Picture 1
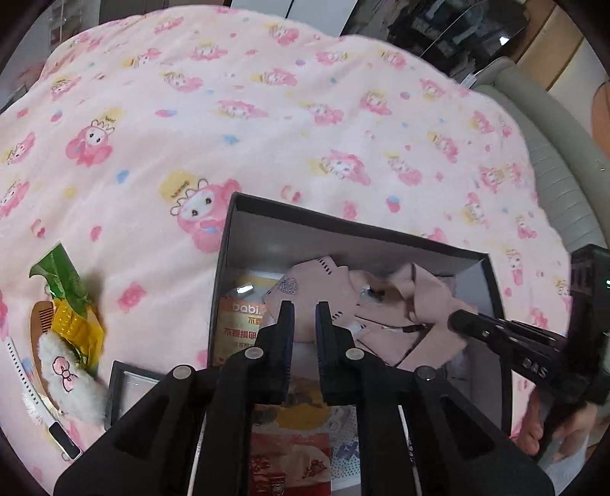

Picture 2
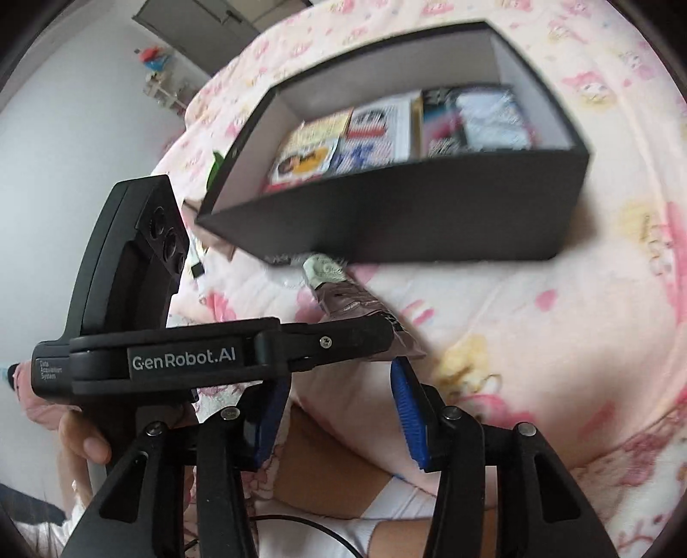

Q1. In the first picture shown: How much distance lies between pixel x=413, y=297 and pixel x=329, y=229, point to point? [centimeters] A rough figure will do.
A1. About 11 cm, straight-line.

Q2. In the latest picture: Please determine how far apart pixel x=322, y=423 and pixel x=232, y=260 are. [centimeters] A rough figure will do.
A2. approx 23 cm

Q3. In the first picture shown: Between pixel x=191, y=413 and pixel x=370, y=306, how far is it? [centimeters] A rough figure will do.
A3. About 19 cm, straight-line.

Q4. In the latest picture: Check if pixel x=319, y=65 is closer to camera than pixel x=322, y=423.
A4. no

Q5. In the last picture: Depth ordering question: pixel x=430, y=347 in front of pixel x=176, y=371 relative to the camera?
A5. no

